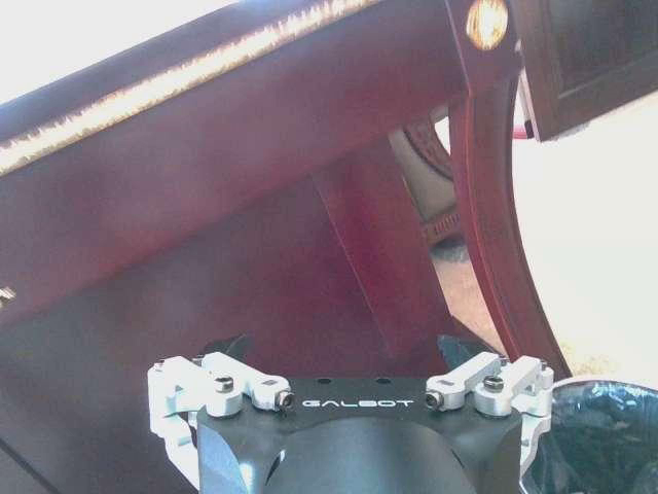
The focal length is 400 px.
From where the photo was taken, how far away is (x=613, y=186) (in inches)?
53.87

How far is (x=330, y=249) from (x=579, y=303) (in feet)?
2.127

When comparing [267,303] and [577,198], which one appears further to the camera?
[577,198]

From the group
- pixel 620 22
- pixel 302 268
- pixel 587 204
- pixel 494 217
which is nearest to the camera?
pixel 494 217

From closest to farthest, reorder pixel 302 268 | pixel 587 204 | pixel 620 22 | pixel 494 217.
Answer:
pixel 494 217, pixel 302 268, pixel 587 204, pixel 620 22

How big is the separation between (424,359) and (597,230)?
709 mm

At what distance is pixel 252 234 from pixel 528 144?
1737 millimetres

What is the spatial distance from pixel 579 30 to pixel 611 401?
75.42 inches

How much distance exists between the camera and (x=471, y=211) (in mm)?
531

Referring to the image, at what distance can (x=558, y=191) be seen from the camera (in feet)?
4.905

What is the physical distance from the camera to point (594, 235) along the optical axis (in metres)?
1.195

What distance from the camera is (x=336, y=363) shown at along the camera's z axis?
3.147 ft

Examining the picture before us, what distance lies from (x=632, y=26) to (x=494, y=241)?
6.563 feet

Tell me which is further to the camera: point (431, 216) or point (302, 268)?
point (431, 216)

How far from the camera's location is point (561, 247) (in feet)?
3.961

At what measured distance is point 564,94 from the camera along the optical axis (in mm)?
1895

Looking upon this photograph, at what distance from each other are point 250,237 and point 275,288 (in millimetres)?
128

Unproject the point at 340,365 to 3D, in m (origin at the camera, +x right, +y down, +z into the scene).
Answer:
(0.038, 0.282, 0.964)

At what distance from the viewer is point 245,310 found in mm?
869

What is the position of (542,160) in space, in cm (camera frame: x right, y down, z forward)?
(97.5, -39.8, 179.3)

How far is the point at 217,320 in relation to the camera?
33.72 inches

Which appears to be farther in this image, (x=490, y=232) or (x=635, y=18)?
(x=635, y=18)

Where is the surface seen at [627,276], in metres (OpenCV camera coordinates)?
(0.763, 0.070, 1.004)
